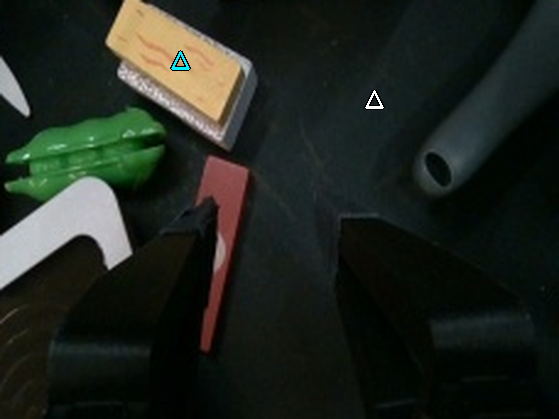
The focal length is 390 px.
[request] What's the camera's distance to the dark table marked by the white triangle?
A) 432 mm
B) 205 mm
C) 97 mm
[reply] B
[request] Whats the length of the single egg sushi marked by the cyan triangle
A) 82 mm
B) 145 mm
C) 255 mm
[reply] A
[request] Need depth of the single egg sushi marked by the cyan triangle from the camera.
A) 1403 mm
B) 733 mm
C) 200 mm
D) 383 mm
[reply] C
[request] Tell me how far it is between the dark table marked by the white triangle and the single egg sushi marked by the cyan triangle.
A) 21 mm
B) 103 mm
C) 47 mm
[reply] B
